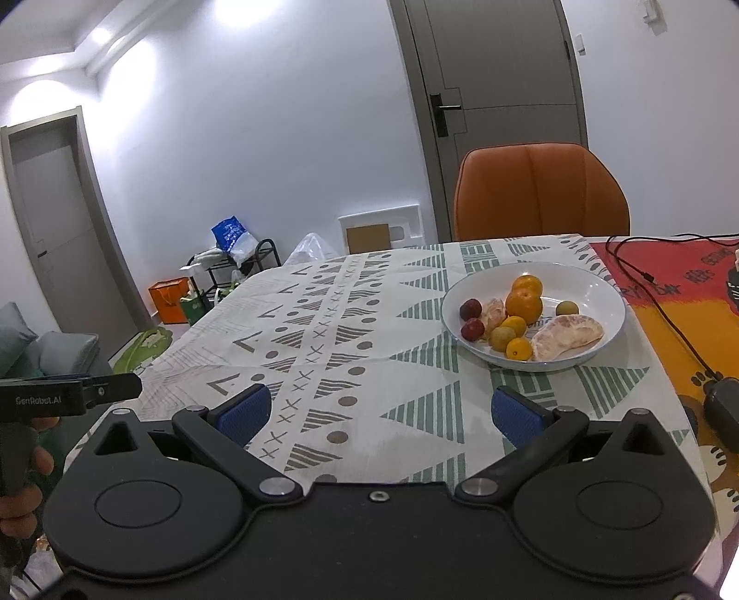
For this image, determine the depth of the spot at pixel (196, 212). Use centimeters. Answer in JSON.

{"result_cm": 203.7}

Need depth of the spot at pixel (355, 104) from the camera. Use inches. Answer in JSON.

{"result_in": 61.4}

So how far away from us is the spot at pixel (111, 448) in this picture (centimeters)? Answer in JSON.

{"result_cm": 6.2}

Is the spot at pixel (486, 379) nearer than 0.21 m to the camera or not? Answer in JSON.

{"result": false}

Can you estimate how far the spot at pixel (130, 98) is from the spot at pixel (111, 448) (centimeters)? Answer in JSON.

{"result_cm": 283.1}

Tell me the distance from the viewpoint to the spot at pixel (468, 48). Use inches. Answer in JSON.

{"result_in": 51.4}

